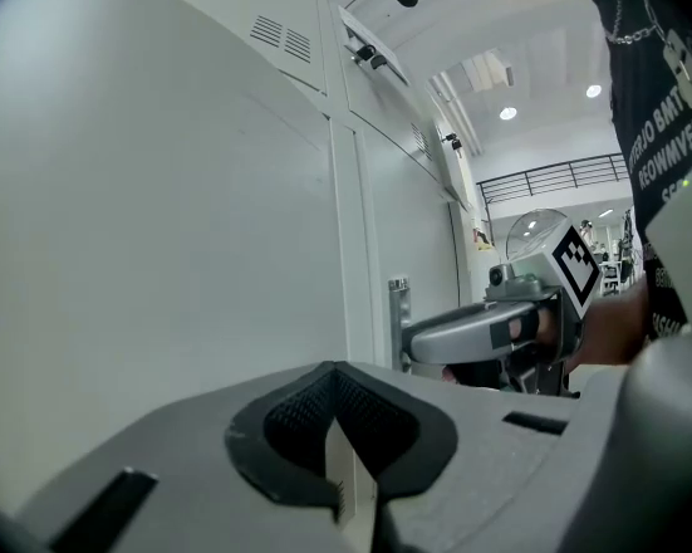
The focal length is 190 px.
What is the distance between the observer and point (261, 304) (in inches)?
3.57

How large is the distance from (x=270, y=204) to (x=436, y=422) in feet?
0.40

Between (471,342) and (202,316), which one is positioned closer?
(202,316)

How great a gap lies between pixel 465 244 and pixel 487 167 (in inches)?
275.68

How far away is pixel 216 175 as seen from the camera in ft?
0.25

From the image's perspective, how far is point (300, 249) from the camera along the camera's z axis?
4.32 inches

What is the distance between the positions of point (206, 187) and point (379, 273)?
0.458ft

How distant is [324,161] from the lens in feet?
0.42

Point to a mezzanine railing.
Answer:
[550, 180]

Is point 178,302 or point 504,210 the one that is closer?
point 178,302

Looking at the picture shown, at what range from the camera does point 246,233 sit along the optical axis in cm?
8.7

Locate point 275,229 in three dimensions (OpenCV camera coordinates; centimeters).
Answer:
(-3.9, -2.6, 9.9)

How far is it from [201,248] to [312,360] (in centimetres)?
8.7

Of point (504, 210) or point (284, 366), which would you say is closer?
point (284, 366)

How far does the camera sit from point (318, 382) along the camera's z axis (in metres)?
0.09

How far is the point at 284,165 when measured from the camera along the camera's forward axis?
0.341 feet

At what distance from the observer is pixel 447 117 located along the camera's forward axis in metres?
3.68

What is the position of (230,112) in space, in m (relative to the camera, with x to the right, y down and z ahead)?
(-0.066, -0.097, 0.078)
